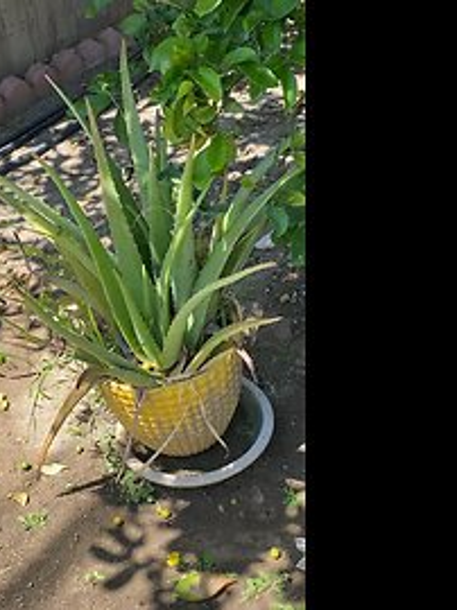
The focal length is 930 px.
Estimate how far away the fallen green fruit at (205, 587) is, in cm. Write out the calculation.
Endpoints: (176, 580), (233, 585)
Actual span ≈ 14.2 cm
Span in pixels = √((233 − 176)² + (585 − 580)²) = 57 px
Distance from the camera = focal length × actual span ÷ span in pixels = 930 × 14.2 ÷ 57 = 231.7 cm
